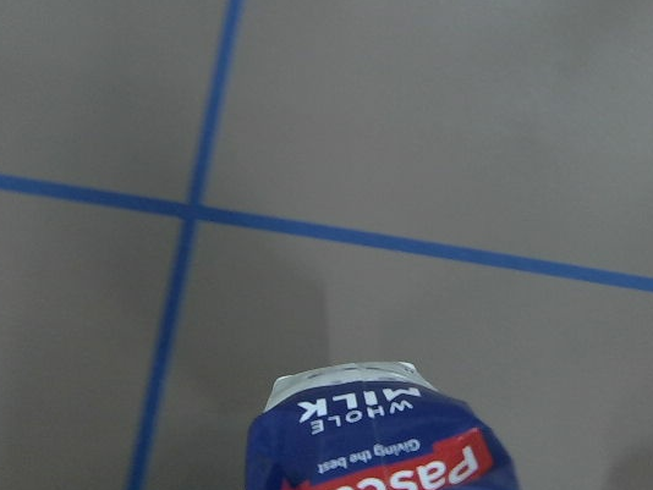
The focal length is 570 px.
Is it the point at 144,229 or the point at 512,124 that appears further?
the point at 512,124

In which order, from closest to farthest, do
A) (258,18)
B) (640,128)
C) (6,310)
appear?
(6,310) → (258,18) → (640,128)

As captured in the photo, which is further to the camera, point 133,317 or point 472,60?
point 472,60

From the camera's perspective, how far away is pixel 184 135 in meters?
0.377

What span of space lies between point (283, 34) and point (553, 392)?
1.026ft

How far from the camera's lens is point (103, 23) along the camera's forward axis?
37.7cm

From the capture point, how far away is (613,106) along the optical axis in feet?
1.396

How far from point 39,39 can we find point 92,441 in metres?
0.258

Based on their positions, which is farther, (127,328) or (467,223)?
(467,223)

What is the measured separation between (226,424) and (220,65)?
23.7 centimetres

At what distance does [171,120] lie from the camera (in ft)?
1.236

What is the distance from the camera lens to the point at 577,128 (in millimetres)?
419

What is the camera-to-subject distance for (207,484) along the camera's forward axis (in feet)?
1.173

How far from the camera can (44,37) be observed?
371 millimetres

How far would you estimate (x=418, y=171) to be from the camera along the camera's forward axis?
39.8 centimetres

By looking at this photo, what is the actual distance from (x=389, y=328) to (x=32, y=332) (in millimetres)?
225

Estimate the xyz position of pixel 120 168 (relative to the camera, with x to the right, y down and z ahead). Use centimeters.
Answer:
(-13.3, -5.0, 36.9)

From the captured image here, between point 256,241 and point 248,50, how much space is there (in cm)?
13.2

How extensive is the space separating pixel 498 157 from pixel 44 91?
310 millimetres

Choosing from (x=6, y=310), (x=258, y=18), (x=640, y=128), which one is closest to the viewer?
(x=6, y=310)

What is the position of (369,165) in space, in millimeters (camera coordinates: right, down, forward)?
(30, -55, 393)

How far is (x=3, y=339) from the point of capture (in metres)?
0.350

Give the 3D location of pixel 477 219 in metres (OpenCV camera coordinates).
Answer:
(0.107, -0.018, 0.400)
